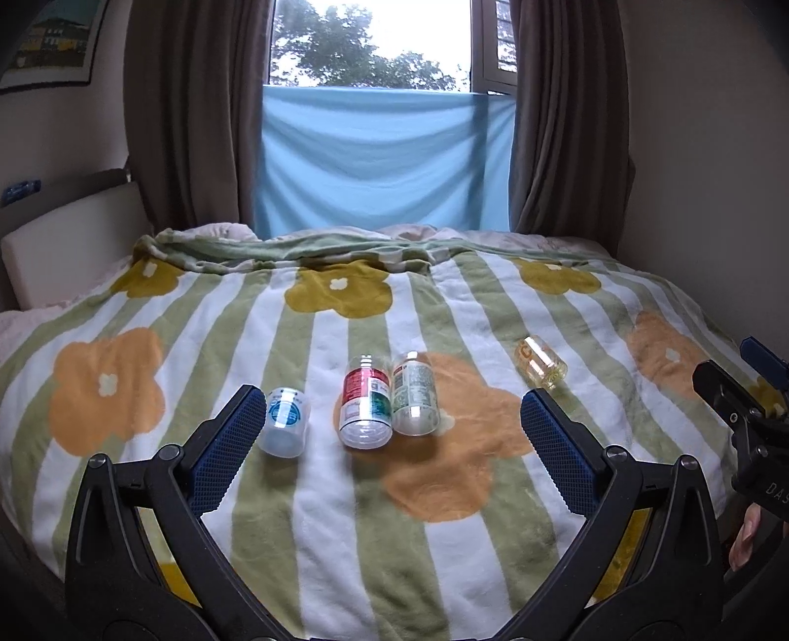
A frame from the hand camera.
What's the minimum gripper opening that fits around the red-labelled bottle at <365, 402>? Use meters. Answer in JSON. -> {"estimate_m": 0.059}
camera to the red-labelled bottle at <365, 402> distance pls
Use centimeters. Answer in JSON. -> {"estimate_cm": 34.5}
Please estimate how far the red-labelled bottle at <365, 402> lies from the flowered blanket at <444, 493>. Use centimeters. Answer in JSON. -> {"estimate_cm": 14.4}
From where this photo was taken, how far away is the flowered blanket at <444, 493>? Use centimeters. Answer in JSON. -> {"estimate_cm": 29.3}
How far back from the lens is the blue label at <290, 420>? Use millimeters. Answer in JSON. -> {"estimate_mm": 315}
